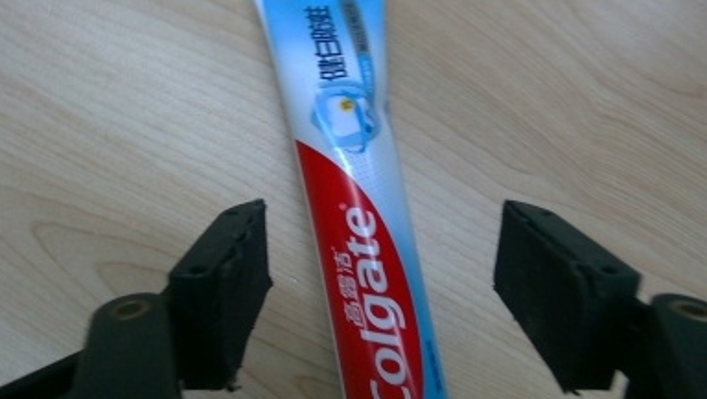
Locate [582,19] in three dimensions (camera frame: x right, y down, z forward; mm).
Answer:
(119, -94, 209)

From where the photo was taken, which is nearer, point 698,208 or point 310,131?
point 310,131

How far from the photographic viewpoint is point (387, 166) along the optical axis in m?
0.151

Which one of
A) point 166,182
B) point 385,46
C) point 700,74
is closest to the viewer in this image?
point 166,182

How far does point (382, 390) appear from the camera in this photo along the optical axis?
5.34 inches

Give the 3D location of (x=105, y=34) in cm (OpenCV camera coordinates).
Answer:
(-10.4, -7.0, 16.6)

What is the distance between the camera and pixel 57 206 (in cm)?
15.3

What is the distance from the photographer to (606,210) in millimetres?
196

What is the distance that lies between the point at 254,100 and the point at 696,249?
0.228 m

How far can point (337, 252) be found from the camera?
0.474 feet

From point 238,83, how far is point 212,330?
13.0cm

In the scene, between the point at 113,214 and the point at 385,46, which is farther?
the point at 385,46

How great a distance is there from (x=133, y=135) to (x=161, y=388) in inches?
5.50

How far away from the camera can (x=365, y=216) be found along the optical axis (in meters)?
0.144

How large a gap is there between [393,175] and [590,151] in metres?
0.114

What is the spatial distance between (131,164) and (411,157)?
0.118 metres

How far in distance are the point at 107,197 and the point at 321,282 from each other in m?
0.092

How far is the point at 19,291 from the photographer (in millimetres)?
147

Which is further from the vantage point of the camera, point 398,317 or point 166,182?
point 166,182

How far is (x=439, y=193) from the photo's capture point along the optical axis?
0.183m

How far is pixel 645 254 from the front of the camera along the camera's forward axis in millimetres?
196

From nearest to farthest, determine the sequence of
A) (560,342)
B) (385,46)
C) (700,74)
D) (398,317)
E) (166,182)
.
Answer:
(560,342) < (398,317) < (166,182) < (385,46) < (700,74)

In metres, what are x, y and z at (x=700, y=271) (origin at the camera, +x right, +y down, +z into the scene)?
(0.174, 0.036, 0.200)
